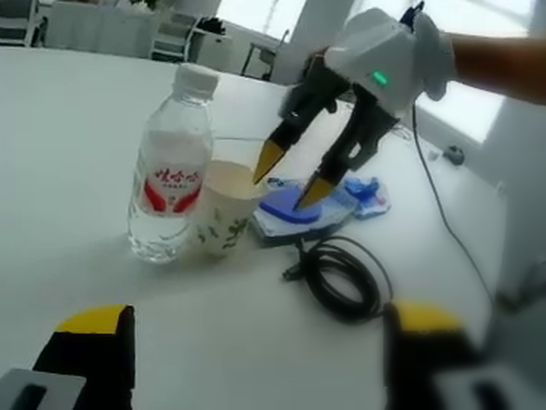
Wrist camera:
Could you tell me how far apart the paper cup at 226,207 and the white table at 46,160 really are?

252 mm

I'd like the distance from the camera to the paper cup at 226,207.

275 mm

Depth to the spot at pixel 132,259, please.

263 mm

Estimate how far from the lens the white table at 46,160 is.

310 mm

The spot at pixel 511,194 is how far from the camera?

1957 mm

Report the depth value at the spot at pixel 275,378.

220 mm

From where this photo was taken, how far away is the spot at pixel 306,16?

2987 mm

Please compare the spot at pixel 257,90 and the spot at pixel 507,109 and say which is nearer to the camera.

the spot at pixel 257,90

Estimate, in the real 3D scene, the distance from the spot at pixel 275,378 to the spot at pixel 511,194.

2603 mm

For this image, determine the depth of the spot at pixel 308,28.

2991 mm

